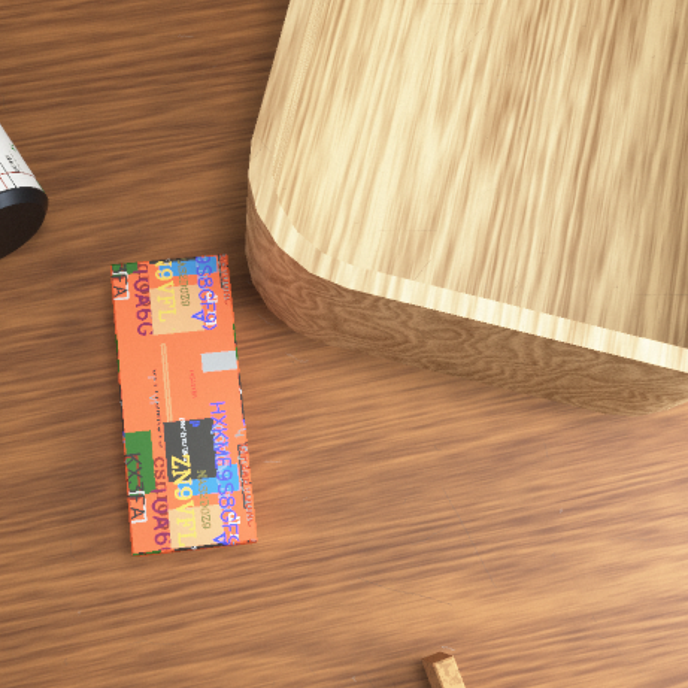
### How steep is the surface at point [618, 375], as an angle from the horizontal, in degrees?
90

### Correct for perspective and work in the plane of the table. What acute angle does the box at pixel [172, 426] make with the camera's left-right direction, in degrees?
83

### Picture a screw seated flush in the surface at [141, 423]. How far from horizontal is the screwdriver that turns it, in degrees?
90

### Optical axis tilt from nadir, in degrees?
15

